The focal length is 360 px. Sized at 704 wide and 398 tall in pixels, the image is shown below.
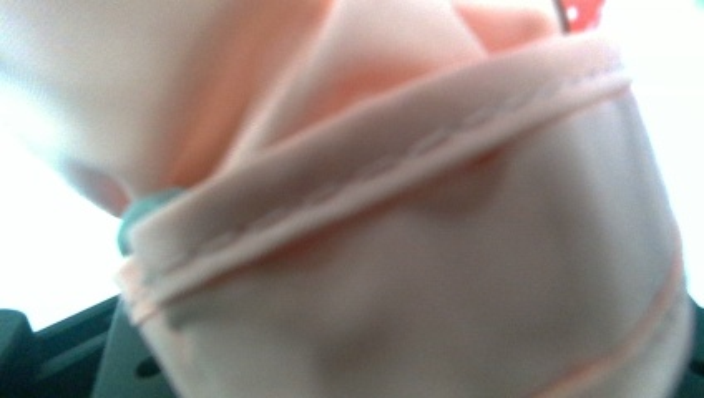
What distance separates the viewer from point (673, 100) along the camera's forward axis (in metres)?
0.170

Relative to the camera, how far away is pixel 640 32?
174mm

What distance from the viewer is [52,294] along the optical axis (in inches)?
5.13

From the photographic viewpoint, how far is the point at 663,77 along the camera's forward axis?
0.562ft

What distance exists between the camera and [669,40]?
0.571 ft

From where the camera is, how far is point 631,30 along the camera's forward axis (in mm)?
174

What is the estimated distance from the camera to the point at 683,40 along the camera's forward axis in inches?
6.86

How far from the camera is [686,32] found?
6.89 inches
